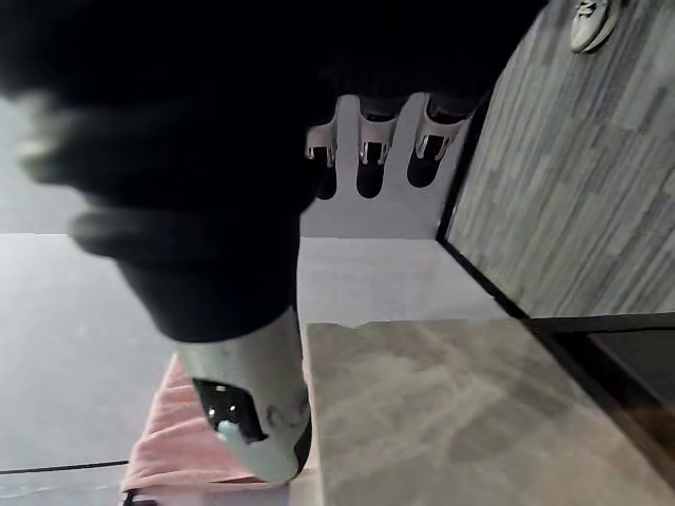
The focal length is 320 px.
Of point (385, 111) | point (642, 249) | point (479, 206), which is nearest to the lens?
point (385, 111)

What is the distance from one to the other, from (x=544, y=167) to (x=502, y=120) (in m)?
0.269

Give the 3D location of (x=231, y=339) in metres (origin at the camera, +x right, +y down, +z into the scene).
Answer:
(-0.019, 0.014, 0.062)

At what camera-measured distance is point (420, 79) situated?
7.1 centimetres

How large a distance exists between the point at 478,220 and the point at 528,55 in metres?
0.541

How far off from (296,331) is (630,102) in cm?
100.9

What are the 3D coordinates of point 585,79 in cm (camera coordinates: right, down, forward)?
(66.1, -47.7, 81.2)

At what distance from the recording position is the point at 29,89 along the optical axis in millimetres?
41

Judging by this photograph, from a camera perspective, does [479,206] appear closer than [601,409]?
No

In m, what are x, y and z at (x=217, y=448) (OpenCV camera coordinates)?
(-0.202, 0.335, 0.585)

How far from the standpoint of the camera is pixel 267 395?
7.1 cm

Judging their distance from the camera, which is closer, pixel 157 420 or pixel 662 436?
pixel 662 436

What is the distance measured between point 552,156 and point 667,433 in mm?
952

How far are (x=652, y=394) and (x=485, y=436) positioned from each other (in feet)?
0.436

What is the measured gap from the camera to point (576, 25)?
83.0 centimetres

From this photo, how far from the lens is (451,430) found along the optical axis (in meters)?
0.169

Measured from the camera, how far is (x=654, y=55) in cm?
65.3

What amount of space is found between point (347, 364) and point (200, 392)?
14.5 cm

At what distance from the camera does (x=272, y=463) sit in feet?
0.256

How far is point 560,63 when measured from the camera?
34.69 inches

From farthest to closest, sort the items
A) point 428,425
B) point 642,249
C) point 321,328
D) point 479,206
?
point 479,206 > point 642,249 > point 321,328 > point 428,425

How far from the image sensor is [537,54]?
3.142 feet
